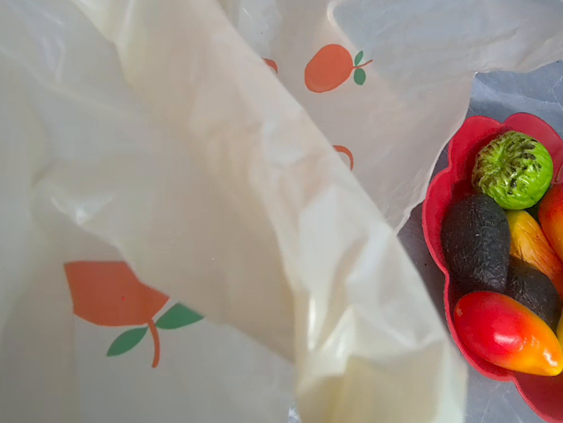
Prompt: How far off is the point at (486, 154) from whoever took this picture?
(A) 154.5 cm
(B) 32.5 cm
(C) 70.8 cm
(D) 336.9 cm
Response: (B)

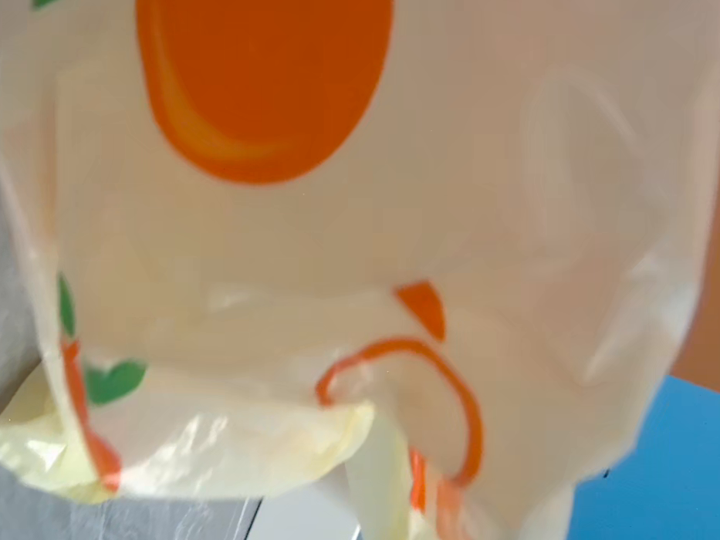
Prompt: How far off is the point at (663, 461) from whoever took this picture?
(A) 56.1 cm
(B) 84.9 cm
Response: (A)

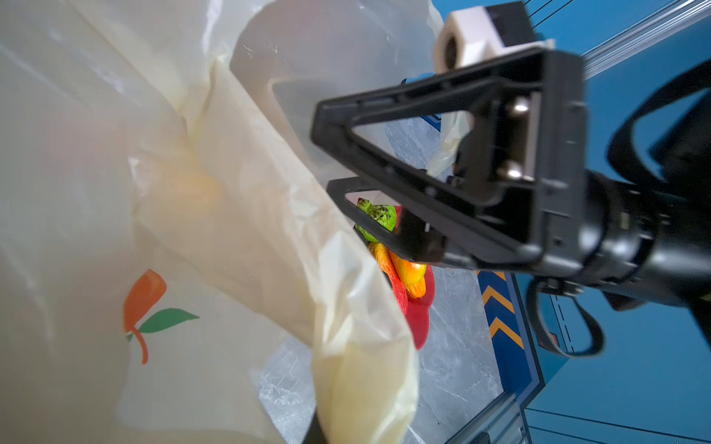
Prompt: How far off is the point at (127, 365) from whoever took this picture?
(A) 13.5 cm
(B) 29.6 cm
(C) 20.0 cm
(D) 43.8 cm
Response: (C)

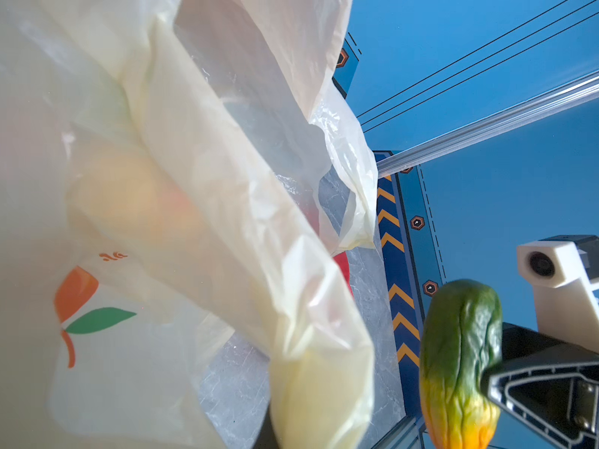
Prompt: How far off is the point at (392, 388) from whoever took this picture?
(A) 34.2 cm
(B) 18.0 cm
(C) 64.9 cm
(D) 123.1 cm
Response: (C)

